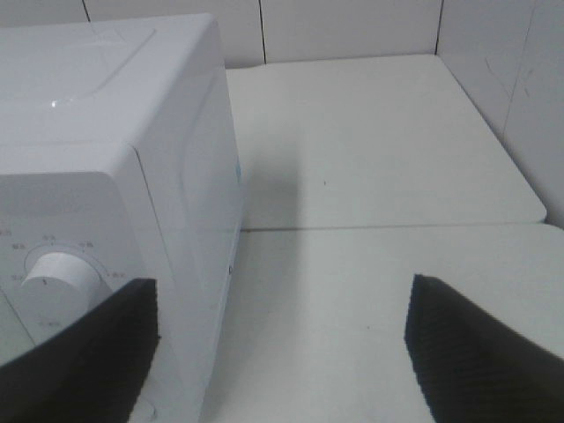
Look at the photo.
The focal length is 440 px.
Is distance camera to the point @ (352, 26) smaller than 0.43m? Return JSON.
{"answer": false}
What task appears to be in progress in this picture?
No definite task can be determined, as nothing is visibly being held or manipulated.
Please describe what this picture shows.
The picture shows a plain white box-like unit with a rounded knob on its front at the left, beside pale flat panels with visible seams, with two dark, blurred shapes resembling gripper fingers near the bottom.
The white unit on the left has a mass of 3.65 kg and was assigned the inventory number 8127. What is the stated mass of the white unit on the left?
The stated mass of the white unit is 3.65 kg.
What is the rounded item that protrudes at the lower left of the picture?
It is a white, round knob or button.
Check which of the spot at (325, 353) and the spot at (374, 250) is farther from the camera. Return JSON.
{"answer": "spot at (374, 250)"}
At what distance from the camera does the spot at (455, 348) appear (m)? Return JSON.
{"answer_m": 0.094}
